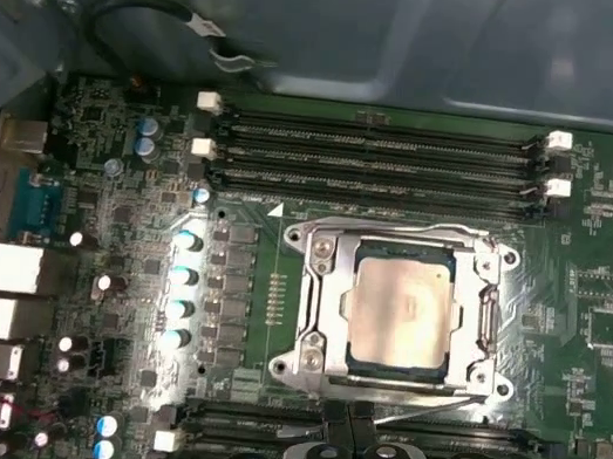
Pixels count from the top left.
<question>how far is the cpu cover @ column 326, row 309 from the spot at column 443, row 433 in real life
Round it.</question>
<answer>Measured in 3D, the distance from the spot at column 443, row 433 to the cpu cover @ column 326, row 309 is 3 inches.</answer>
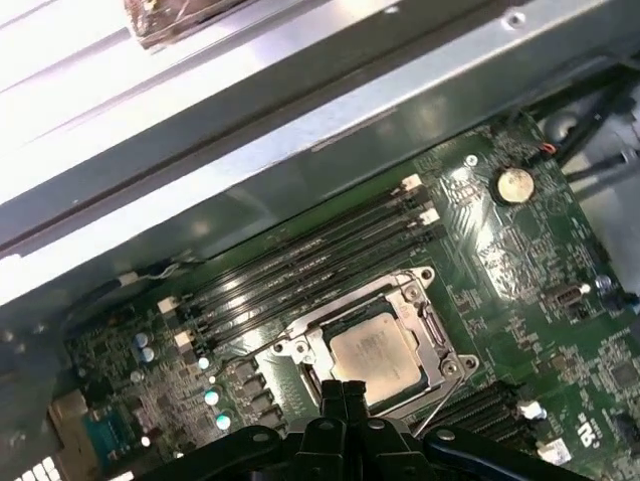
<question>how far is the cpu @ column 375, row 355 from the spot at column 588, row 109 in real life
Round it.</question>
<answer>Measured in 3D, the distance from the spot at column 588, row 109 to the cpu @ column 375, row 355 is 8 inches.</answer>
